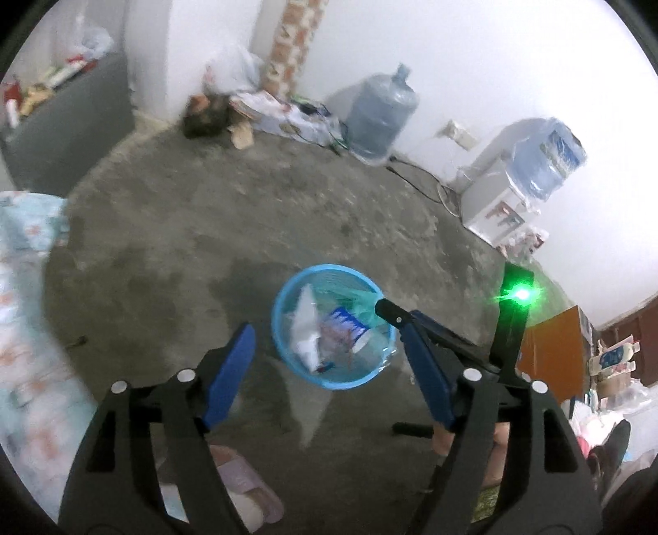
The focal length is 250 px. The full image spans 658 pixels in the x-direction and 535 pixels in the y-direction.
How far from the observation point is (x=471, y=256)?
104.6 cm

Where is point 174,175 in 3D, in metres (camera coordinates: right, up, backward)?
(-0.542, 0.303, -0.729)

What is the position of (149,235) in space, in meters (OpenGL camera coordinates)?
(-0.530, 0.079, -0.609)

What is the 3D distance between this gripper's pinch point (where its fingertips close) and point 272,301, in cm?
54.6

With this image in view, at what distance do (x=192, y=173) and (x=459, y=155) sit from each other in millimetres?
1257

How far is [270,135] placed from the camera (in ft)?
3.165

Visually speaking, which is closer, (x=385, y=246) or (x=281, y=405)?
(x=281, y=405)

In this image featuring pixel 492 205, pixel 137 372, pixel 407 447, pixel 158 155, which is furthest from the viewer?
pixel 492 205

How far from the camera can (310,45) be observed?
2.864 feet

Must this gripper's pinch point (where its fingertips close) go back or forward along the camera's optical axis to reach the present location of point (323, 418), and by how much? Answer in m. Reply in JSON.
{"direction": "forward", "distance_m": 0.417}

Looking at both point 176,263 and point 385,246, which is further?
point 385,246

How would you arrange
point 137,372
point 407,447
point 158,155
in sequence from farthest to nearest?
point 158,155
point 407,447
point 137,372

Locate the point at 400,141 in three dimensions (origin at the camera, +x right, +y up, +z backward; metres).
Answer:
(0.369, 0.632, -1.186)

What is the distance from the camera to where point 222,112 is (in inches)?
31.14

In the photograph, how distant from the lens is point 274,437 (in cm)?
49.0

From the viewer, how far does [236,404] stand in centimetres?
50.1

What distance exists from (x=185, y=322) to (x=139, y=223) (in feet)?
1.172

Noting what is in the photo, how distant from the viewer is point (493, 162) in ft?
3.539

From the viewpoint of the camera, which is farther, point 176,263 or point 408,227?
point 408,227

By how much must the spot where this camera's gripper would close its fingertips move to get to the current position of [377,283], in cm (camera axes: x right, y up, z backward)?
(14.9, -3.0, -65.4)

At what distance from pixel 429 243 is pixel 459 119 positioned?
662 mm

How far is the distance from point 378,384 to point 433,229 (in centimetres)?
68.7

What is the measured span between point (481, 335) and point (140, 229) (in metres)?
1.259

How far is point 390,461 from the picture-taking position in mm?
529

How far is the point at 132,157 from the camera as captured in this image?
705 mm

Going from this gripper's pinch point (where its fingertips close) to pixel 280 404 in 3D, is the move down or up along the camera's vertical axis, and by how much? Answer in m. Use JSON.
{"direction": "down", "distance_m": 0.307}

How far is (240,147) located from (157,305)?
0.657 m
